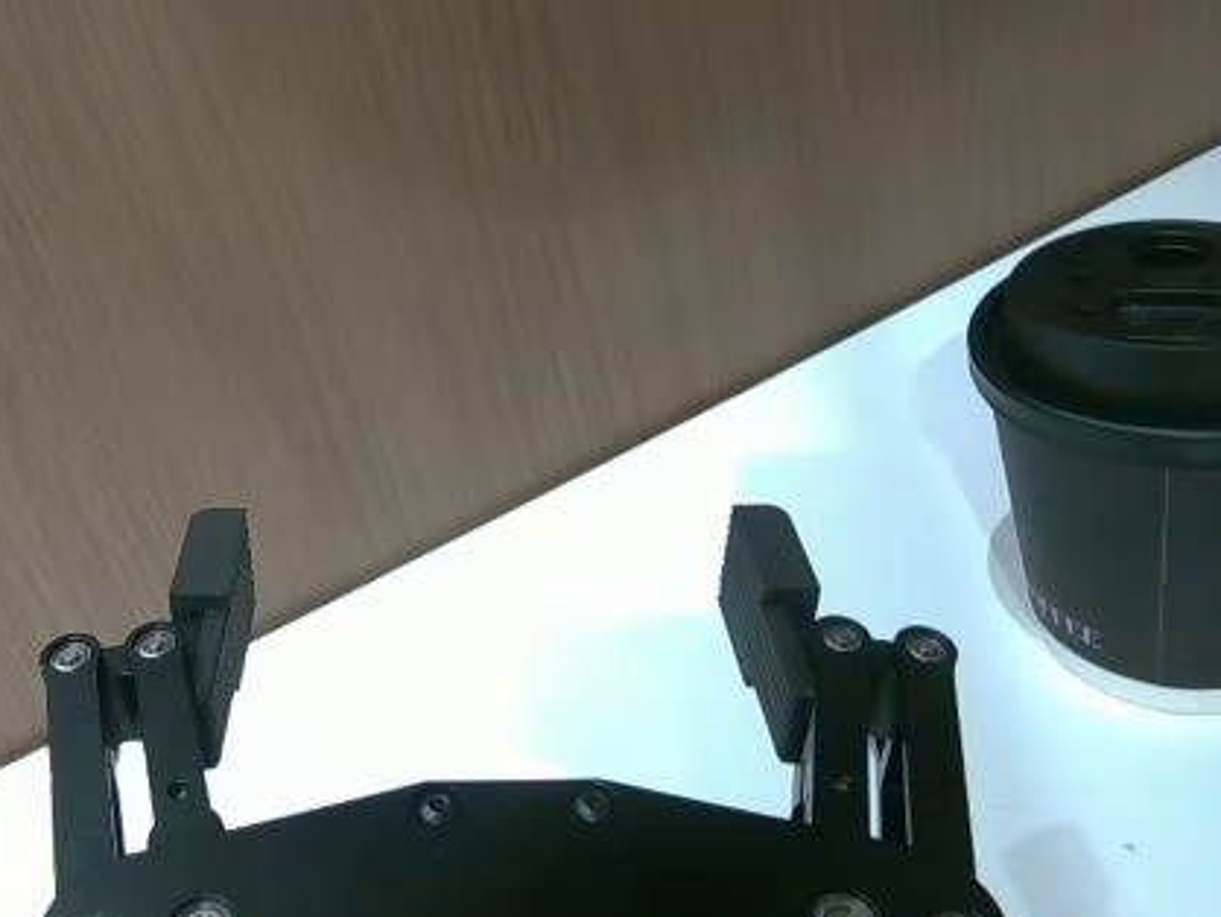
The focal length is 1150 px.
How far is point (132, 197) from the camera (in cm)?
35.2
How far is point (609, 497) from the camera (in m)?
0.440
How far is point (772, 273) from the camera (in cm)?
47.2
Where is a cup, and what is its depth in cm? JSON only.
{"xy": [1181, 375], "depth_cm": 24.5}
